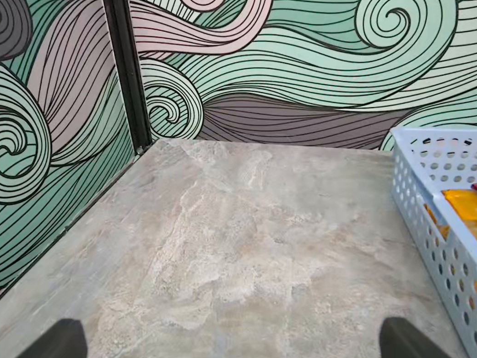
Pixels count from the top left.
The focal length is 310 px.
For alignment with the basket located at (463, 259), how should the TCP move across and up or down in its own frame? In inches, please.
right by 6.8 in / down by 3.1 in
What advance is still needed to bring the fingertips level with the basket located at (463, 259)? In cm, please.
10.9 cm
